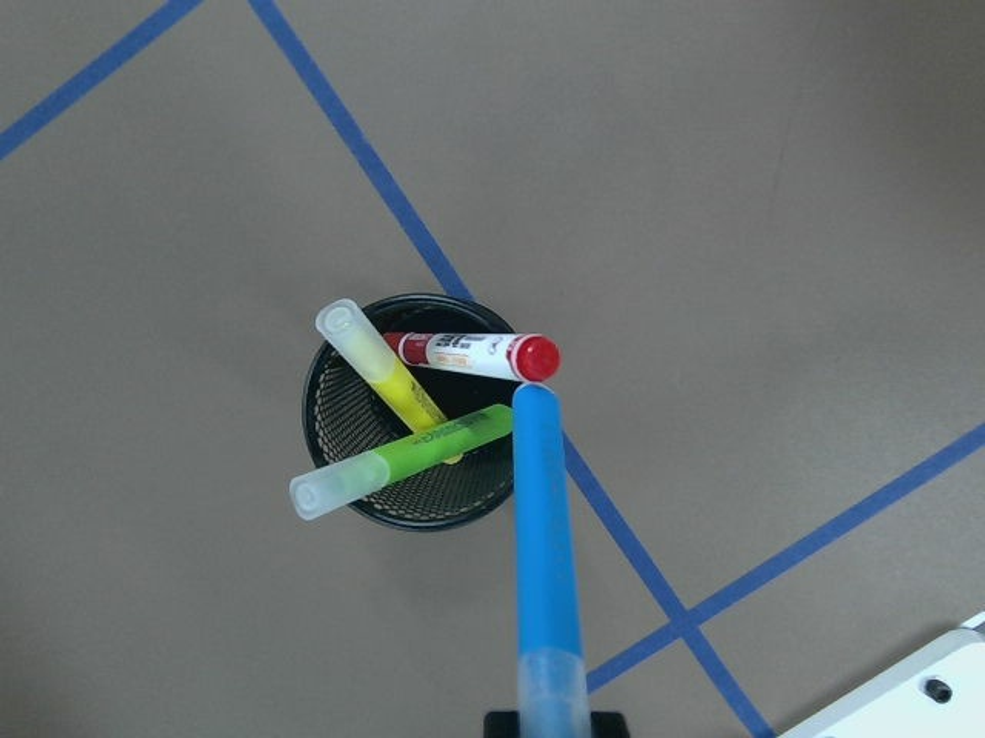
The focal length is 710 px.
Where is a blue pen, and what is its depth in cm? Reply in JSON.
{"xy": [551, 661], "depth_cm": 14.7}
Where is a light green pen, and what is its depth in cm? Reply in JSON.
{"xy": [360, 475], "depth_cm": 25.9}
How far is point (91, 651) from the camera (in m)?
0.380
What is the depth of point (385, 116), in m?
0.344
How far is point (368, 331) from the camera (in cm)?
24.9
